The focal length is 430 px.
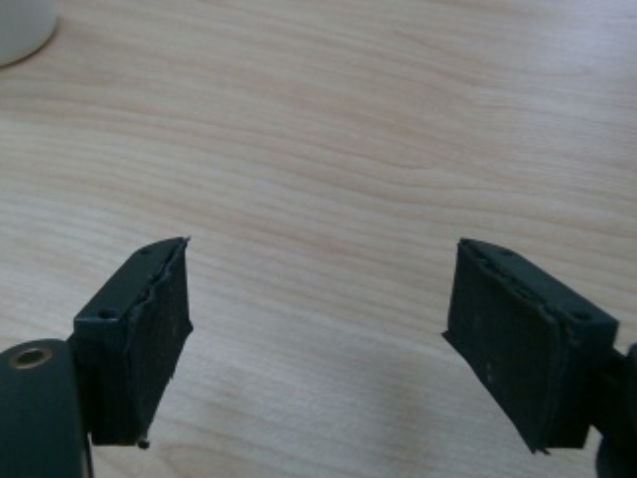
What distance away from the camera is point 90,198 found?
0.529 feet

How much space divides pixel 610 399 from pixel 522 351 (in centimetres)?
1.3

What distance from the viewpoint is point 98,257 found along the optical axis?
0.481ft

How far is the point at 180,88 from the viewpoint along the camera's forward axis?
0.662 feet

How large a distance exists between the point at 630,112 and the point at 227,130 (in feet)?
0.59

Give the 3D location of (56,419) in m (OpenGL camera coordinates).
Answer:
(-0.032, -0.022, -0.050)

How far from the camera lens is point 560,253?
0.519 feet

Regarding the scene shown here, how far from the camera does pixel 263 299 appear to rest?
5.56 inches

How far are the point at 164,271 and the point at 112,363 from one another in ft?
0.07

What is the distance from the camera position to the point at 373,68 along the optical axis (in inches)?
8.50

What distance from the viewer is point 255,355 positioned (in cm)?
13.0

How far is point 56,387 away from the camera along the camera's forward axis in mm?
55

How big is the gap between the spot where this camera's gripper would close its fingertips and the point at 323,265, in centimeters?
3.7

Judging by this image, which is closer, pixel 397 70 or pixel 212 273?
pixel 212 273

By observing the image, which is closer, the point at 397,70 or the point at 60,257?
the point at 60,257

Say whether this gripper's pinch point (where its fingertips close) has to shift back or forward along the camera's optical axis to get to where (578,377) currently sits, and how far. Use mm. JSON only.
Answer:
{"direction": "back", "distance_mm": 43}

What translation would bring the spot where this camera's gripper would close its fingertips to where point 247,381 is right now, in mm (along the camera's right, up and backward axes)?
(-20, -35, -13)

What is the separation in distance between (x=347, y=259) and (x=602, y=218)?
9.8cm

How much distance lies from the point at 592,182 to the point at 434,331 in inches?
3.80

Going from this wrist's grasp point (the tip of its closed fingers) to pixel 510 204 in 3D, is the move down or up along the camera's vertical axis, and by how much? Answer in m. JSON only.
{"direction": "up", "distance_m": 0.020}

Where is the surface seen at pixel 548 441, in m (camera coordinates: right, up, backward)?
(0.037, -0.033, -0.073)

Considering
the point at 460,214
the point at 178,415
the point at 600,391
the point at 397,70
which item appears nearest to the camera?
the point at 600,391

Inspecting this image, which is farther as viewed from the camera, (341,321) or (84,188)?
(84,188)

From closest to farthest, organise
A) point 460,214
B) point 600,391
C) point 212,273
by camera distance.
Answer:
point 600,391 → point 212,273 → point 460,214

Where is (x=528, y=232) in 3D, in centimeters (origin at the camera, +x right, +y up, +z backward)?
(7.6, 0.3, -16.3)

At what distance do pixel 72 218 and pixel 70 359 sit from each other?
113 mm

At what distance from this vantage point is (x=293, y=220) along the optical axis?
16.1cm
